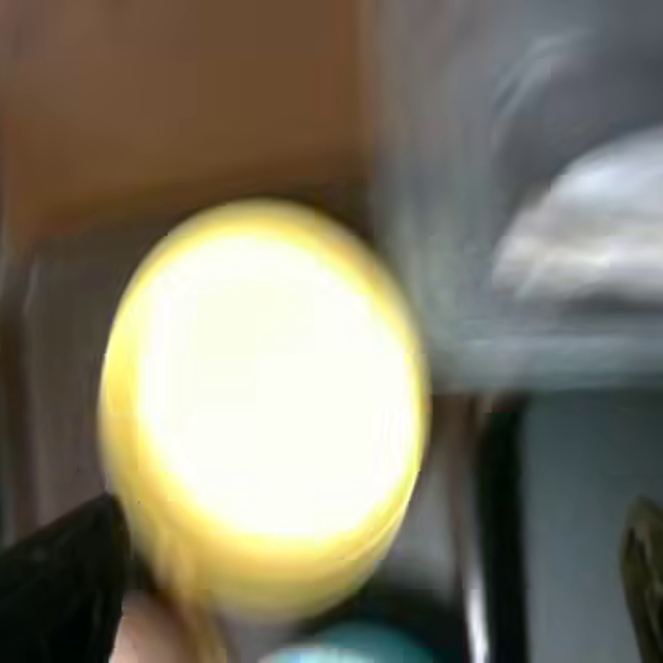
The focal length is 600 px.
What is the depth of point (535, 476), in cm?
26.2
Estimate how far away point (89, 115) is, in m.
0.359
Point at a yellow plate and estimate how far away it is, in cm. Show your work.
Location: (266, 383)
Edge pixels: (215, 599), (312, 211)
Apparent size = sqrt((312 - 215)^2 + (599 - 211)^2) = 400 px
Physical size ≈ 21.8 cm
Depth = focal length * physical size / apparent size = 600 * 21.8 / 400 = 32.7 cm
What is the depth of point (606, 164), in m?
0.231
